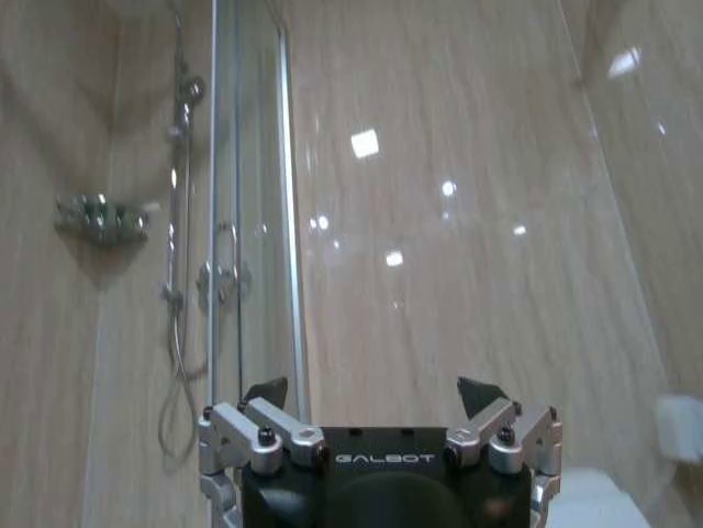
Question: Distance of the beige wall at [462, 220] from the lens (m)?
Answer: From the viewpoint of this photo, the beige wall at [462, 220] is 1.19m away.

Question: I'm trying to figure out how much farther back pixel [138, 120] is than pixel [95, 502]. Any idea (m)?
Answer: Taking pixel [95, 502] as the reference, pixel [138, 120] is farther away by 0.35m.

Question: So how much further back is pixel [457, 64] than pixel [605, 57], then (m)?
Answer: The depth of pixel [457, 64] minus the depth of pixel [605, 57] comes out to 0.25m.

